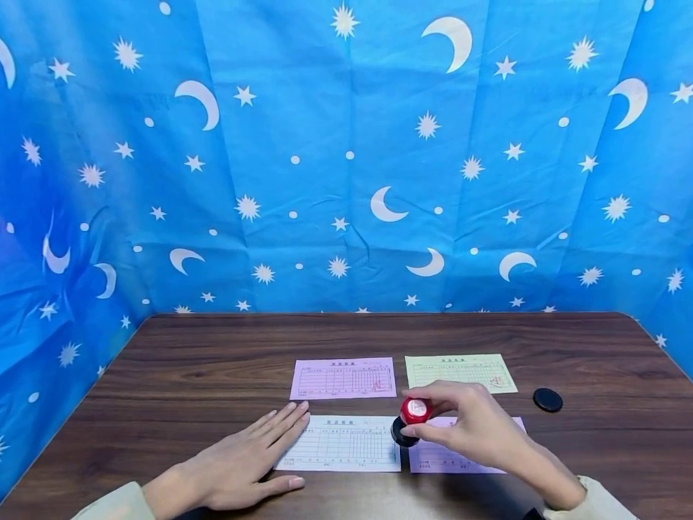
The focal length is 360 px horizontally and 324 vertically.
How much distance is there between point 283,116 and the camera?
541 mm

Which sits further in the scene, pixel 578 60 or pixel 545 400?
pixel 545 400

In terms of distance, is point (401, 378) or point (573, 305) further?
point (573, 305)

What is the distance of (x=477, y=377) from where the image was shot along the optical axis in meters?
0.589

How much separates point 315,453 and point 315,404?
2.91 inches

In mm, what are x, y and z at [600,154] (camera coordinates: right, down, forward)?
(395, -183, 538)

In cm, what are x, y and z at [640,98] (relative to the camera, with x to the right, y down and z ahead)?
(42.6, -26.1, 49.8)

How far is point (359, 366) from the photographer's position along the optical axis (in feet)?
2.035

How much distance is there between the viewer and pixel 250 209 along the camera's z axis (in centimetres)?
62.2

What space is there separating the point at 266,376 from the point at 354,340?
171 millimetres

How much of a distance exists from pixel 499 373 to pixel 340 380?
0.268 meters

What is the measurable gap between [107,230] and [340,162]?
0.431 m

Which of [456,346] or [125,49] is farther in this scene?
[456,346]

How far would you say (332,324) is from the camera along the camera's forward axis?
2.397 feet

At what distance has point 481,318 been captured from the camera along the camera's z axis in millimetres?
714

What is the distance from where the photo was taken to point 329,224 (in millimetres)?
642

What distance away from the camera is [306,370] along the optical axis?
0.622 meters

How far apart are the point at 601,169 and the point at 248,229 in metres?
0.597

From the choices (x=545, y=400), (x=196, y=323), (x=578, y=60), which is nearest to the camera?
(x=578, y=60)

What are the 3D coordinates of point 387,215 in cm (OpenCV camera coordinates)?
(7.2, -8.7, 62.8)

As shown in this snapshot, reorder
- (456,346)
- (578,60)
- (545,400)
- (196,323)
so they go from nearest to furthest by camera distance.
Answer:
1. (578,60)
2. (545,400)
3. (456,346)
4. (196,323)

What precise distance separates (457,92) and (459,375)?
1.634ft

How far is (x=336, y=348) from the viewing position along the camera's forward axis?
0.660 m
